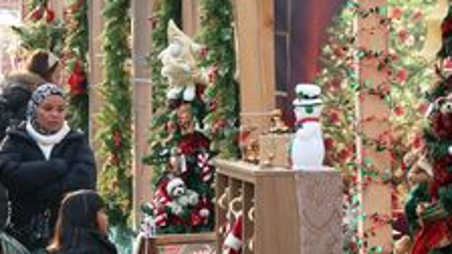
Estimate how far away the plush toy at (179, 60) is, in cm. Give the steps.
Endpoints: (172, 20), (183, 100)
Actual size ≈ 35.0 cm
Size in the image = √((183 - 172)² + (100 - 20)²) = 81 px
Focal length ≈ 2080 px
Depth = focal length · actual size / size in the image = 2080 · 35.0 / 81 = 898.8 cm
